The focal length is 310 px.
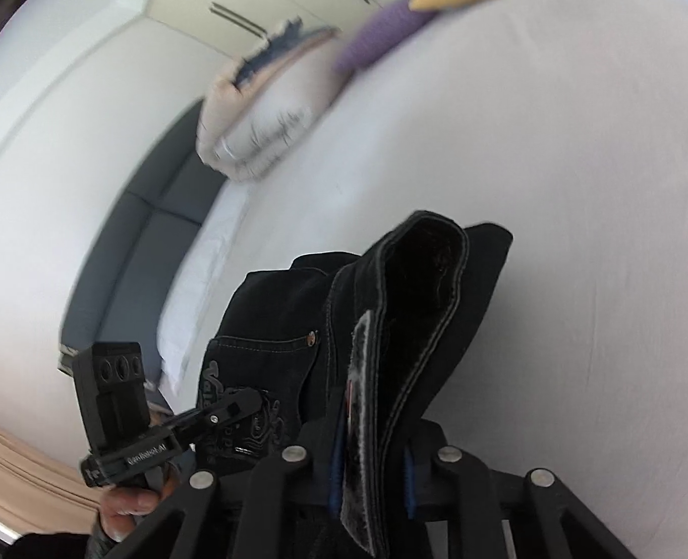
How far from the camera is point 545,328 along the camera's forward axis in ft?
0.475

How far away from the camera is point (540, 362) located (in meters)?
0.138

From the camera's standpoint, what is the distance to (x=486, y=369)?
6.36 inches

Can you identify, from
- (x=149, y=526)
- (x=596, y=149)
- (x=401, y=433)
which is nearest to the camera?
(x=149, y=526)

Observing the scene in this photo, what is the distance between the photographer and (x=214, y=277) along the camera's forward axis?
4.013ft

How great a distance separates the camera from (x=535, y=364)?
0.140m

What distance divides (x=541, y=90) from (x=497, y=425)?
0.305 m

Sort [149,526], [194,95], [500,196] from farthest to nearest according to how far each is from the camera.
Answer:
[194,95] → [500,196] → [149,526]

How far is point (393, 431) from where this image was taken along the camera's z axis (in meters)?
0.083

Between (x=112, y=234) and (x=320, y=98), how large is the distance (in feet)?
4.620

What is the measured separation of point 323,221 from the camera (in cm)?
48.1

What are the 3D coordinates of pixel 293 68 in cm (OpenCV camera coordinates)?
(-19.9, -78.2, 94.3)

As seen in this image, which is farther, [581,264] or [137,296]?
[137,296]

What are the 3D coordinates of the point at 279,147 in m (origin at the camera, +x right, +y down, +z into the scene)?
(-0.254, -0.514, 1.114)

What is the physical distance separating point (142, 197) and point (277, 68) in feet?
3.912

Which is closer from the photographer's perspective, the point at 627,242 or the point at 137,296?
the point at 627,242

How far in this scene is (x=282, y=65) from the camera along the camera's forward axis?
95.9 cm

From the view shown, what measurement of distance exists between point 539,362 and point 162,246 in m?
1.889

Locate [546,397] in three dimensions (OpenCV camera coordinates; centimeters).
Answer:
(10.3, 5.8, 12.5)

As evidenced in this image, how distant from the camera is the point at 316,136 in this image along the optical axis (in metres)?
0.857

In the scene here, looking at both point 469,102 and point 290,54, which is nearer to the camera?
point 469,102

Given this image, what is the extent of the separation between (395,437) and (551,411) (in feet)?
0.317

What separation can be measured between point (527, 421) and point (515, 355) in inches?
1.52
